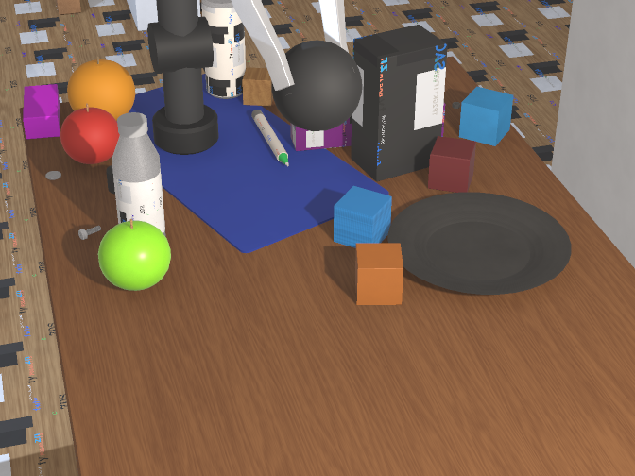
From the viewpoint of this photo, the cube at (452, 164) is 1.39m away.
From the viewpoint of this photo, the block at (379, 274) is 1.20m away.
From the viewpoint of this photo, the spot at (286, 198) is 1.39m away.
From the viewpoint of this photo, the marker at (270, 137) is 1.48m away.
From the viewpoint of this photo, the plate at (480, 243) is 1.31m away.
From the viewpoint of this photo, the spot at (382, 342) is 1.18m away.
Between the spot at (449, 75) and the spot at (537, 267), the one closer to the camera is the spot at (537, 267).
